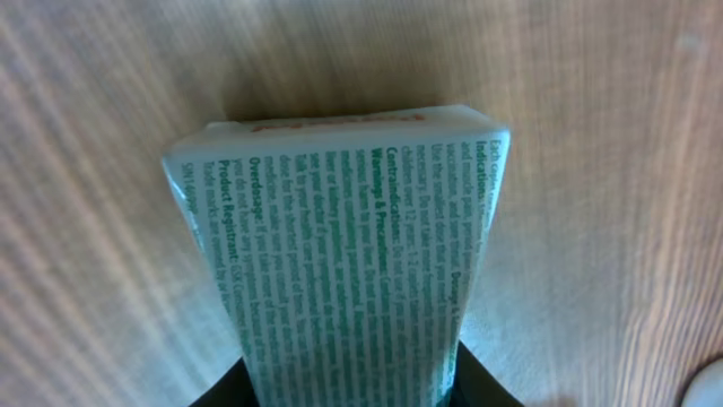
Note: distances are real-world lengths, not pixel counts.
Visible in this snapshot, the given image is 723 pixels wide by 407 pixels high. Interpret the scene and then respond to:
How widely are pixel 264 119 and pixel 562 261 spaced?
0.09m

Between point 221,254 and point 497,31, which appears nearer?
point 221,254

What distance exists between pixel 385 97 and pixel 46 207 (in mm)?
78

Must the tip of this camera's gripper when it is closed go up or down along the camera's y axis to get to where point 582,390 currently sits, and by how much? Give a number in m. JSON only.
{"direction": "down", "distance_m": 0.037}

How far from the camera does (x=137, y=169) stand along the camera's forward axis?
0.08 metres

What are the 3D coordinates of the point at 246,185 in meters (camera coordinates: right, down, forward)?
(-0.016, -0.003, 0.051)

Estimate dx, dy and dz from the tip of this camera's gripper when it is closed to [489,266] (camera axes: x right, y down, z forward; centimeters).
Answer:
(3.7, -1.6, 0.9)

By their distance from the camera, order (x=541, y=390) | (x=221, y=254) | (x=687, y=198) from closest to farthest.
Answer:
1. (x=221, y=254)
2. (x=687, y=198)
3. (x=541, y=390)

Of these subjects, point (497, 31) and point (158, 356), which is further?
point (158, 356)

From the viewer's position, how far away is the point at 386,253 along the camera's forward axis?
5.7cm

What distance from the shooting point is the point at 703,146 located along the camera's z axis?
96 mm

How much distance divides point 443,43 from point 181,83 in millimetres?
53

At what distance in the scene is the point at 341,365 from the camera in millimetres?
62

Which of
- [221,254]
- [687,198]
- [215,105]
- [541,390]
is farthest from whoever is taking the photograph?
[541,390]

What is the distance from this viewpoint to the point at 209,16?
0.07 metres

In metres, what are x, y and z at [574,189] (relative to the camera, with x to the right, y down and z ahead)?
(0.056, -0.004, 0.096)

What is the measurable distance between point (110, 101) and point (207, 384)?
8.5 centimetres

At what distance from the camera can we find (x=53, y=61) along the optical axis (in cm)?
6.8

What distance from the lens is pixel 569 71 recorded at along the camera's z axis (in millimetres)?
82

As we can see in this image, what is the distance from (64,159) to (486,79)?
0.09 m

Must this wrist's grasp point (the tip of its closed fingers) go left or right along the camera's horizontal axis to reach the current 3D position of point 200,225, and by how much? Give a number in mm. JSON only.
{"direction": "left", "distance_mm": 22}

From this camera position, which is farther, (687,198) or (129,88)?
(687,198)

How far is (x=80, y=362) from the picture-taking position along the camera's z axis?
3.98 inches

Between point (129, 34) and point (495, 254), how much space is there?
0.324ft

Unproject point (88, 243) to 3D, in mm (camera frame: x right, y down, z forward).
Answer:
(-64, 9, 85)

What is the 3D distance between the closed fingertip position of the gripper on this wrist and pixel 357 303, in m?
0.04

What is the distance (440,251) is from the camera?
0.190 ft
